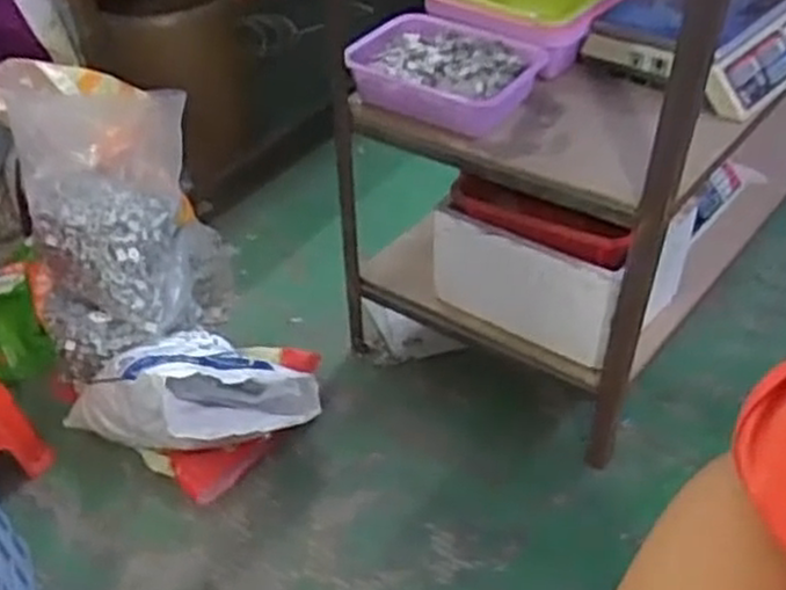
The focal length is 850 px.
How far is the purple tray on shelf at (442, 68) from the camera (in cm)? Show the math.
Opposite edges: (351, 45), (524, 103)
True size: about 30.1 cm
Size in pixels = sqrt((524 - 351)^2 + (103 - 45)^2) = 182 px
Depth = focal length * true size / size in pixels = 850 * 30.1 / 182 = 140.6 cm
